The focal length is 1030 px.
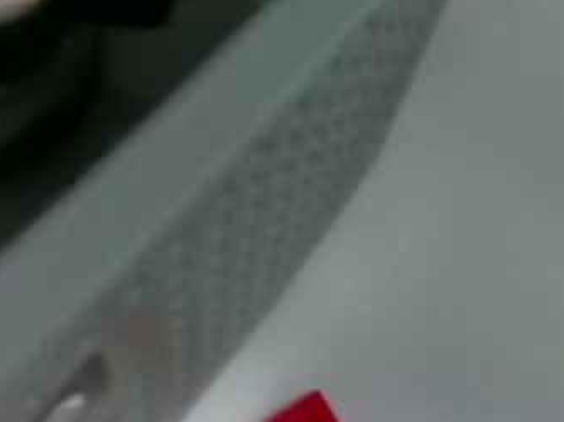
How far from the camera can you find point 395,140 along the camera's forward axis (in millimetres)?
308

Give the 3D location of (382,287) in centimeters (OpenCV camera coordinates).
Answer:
(2.8, 2.1, 28.6)

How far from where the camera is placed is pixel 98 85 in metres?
0.30

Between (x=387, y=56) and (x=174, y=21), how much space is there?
12.3 cm

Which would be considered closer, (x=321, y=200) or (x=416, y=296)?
(x=321, y=200)

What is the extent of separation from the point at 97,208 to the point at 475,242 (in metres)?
0.19

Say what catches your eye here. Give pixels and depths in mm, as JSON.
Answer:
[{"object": "bin wall", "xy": [222, 250], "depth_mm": 183}]

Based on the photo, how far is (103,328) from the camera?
0.15 m

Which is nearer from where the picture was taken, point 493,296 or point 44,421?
point 44,421

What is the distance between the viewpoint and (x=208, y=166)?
0.398 ft

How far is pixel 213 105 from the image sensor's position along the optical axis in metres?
0.12

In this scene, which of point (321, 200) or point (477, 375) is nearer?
point (321, 200)

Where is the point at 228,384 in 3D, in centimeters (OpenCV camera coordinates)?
(-1.4, 4.5, 26.9)

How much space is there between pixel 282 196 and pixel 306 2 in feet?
0.24

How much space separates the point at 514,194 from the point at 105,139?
0.12 meters

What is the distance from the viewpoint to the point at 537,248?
0.30 meters

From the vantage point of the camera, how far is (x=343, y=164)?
23.7 centimetres

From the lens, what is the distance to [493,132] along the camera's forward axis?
314 mm
